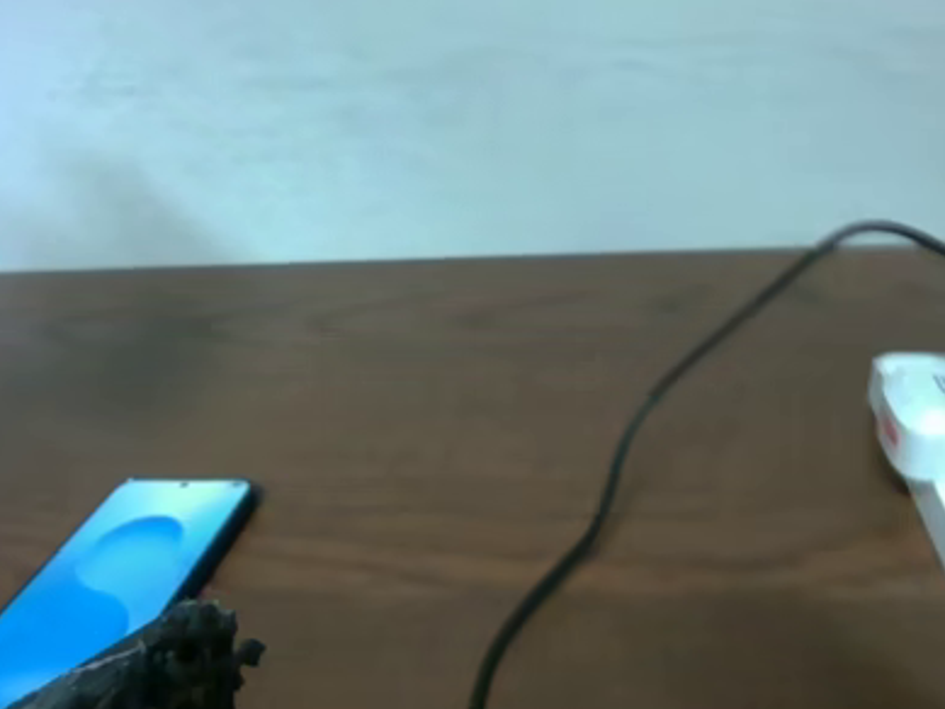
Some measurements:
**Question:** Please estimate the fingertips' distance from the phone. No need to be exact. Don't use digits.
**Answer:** three hundred thirteen millimetres

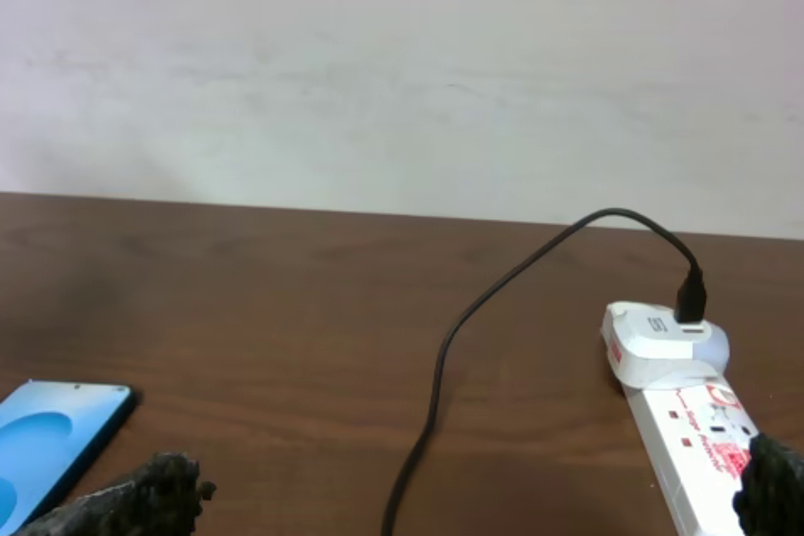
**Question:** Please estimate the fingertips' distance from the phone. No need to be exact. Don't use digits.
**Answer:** two hundred ninety-six millimetres

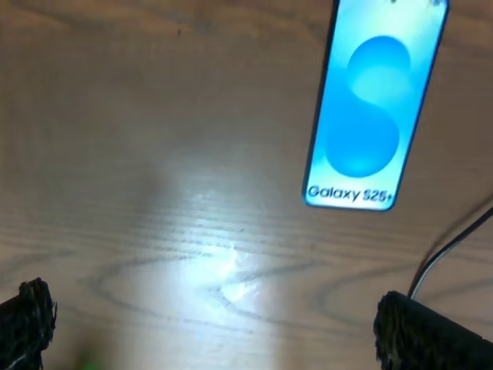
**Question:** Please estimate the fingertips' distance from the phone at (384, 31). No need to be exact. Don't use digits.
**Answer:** two hundred thirty-one millimetres

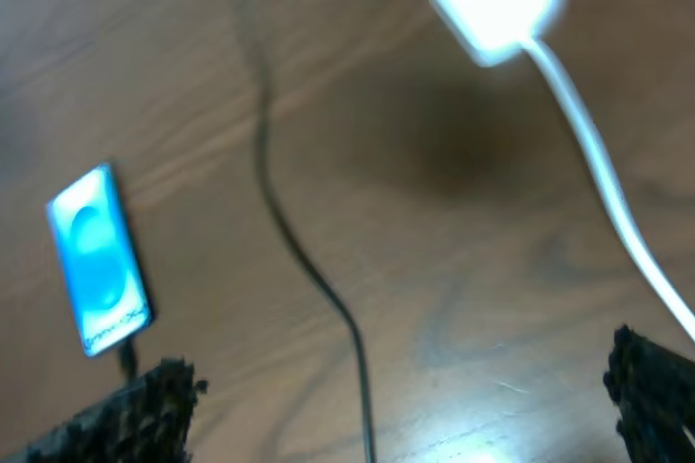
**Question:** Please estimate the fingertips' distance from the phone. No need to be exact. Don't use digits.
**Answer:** three hundred fifty-two millimetres

